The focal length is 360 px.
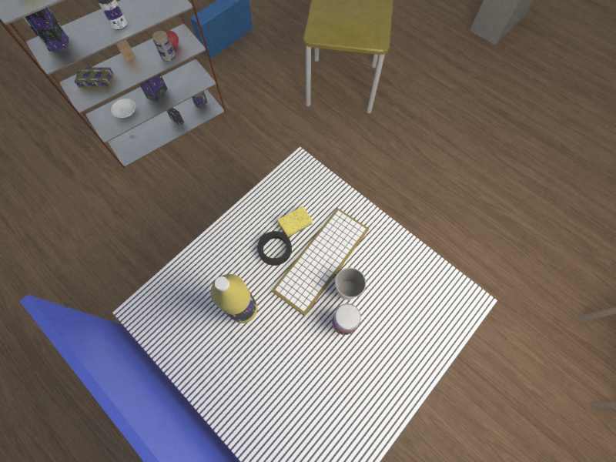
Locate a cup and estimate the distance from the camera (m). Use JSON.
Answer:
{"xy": [350, 283], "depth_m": 1.144}

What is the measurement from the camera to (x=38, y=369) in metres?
1.665

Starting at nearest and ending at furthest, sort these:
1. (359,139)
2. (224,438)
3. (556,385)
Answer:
(224,438) < (556,385) < (359,139)

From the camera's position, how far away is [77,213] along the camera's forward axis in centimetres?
197.2

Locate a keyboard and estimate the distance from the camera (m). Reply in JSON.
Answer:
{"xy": [319, 261], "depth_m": 1.162}

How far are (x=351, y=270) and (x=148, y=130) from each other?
1705 millimetres

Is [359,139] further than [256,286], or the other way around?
[359,139]

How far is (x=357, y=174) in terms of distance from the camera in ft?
6.801

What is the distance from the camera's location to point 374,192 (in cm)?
202.7

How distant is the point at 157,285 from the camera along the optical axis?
1144mm

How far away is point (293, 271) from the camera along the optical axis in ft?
3.758

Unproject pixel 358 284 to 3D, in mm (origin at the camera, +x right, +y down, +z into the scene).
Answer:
(155, 164, 1116)

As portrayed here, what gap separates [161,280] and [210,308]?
7.34 inches

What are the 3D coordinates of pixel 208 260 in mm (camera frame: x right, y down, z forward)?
(-322, 96, 1176)

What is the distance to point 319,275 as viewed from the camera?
114.1 centimetres

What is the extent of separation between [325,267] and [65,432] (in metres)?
1.396

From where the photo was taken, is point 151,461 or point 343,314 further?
point 343,314

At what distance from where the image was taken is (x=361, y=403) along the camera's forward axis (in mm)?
1015

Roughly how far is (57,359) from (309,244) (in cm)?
138.2

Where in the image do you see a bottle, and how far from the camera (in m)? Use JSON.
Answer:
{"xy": [234, 298], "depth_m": 0.872}
